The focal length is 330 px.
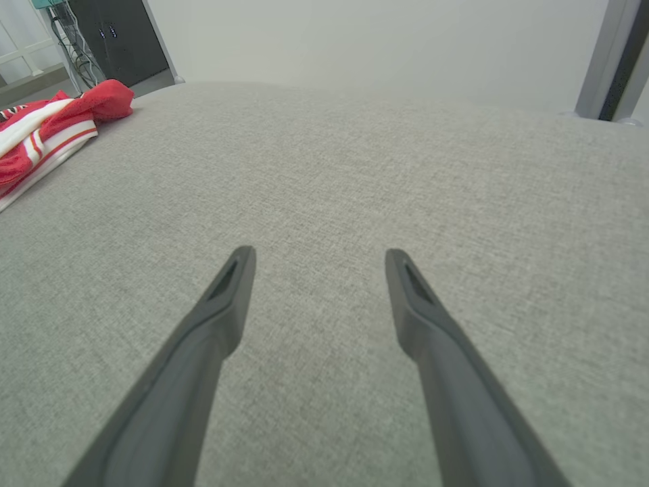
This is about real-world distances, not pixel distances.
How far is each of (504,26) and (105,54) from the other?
199.4 centimetres

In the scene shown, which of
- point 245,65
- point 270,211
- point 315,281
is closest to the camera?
point 315,281

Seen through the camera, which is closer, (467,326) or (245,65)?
(467,326)

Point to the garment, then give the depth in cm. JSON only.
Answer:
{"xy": [9, 145], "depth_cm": 27.6}

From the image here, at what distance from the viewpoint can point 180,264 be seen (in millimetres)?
174

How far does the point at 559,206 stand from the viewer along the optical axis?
163 millimetres

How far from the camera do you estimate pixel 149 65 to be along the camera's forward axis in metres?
1.87

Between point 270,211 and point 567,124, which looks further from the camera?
point 567,124

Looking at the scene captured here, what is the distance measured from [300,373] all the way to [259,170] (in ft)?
0.50

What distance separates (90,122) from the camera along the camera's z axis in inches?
13.29

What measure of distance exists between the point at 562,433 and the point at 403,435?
4.7 cm

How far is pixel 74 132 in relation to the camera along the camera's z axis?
32.0cm

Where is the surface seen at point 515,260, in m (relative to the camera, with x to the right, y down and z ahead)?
(0.083, 0.007, 0.143)

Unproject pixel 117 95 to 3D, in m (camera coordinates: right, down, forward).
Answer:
(-0.234, -0.167, 0.365)

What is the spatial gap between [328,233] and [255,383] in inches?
3.22

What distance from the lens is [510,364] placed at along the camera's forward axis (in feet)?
0.37

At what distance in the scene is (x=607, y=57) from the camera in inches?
16.51

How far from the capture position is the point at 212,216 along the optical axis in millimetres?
200
